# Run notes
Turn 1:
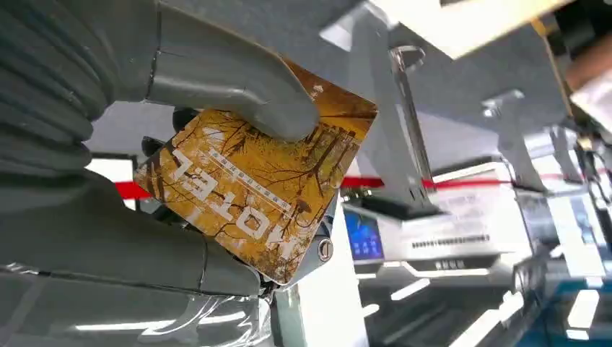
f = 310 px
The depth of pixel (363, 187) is 4 ft.
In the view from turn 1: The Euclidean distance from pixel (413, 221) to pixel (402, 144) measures 1 ft.
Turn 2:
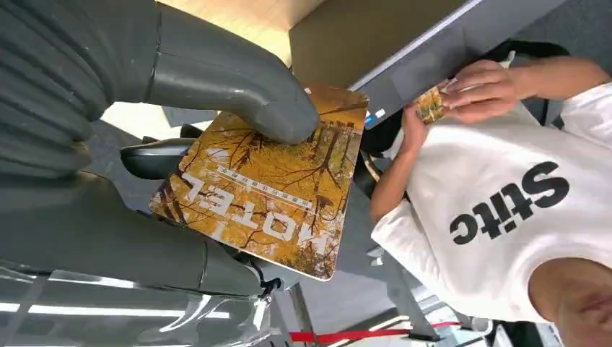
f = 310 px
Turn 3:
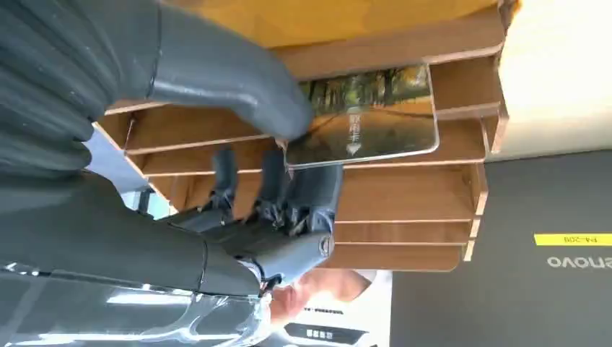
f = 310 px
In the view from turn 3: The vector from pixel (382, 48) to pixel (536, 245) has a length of 1 ft.
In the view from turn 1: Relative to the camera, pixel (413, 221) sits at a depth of 4 ft.
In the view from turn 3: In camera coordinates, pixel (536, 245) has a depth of 1 ft.
